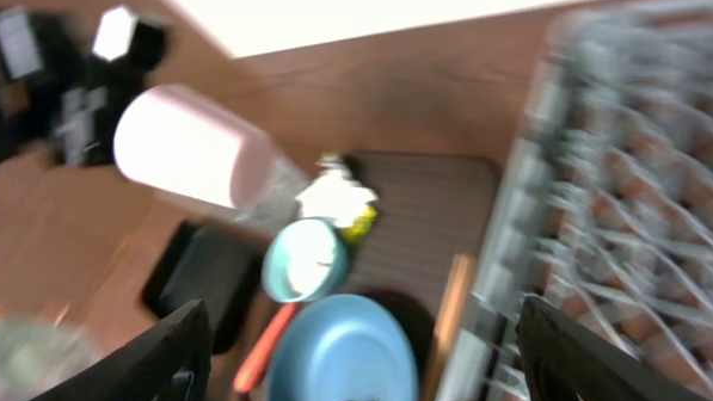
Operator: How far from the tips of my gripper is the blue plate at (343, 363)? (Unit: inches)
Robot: Distance from the claw tips to the blue plate at (343, 363) is estimated at 17.0 inches.
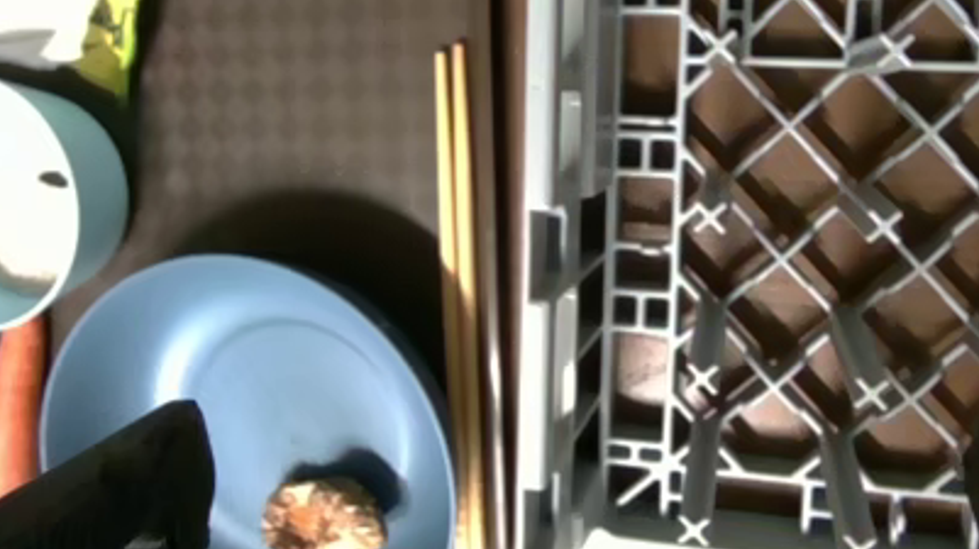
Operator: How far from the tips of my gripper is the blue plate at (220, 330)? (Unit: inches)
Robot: Distance from the claw tips to the blue plate is estimated at 13.6 inches.
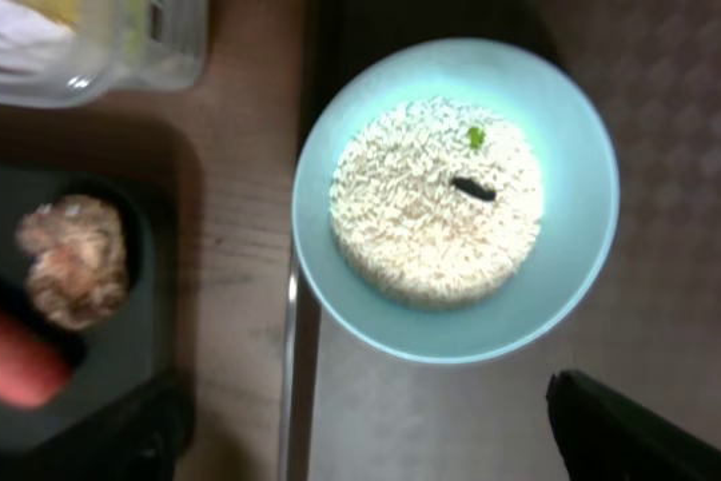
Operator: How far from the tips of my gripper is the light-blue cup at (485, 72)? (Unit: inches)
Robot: Distance from the claw tips to the light-blue cup is estimated at 5.0 inches.
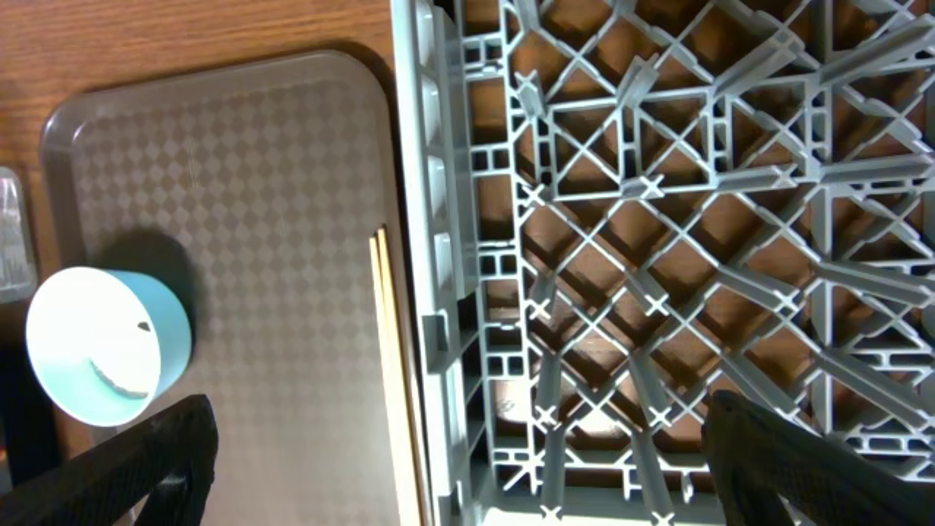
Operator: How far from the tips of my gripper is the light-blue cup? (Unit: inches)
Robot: Distance from the claw tips to the light-blue cup is estimated at 16.1 inches.
